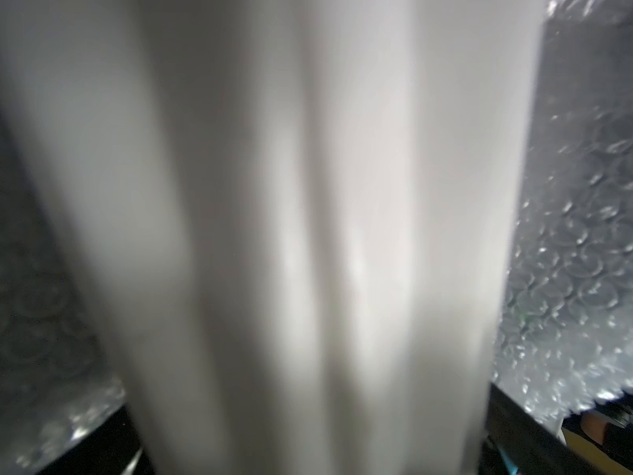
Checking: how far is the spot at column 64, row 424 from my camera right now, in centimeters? Approx. 8.1 centimeters
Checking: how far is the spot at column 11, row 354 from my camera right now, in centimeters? Approx. 6.9 centimeters
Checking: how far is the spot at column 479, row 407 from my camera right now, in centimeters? Approx. 7.8 centimeters
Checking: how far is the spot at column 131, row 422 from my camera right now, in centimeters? Approx. 6.9 centimeters
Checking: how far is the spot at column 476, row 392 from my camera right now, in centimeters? Approx. 8.2 centimeters
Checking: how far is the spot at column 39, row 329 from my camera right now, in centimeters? Approx. 7.1 centimeters
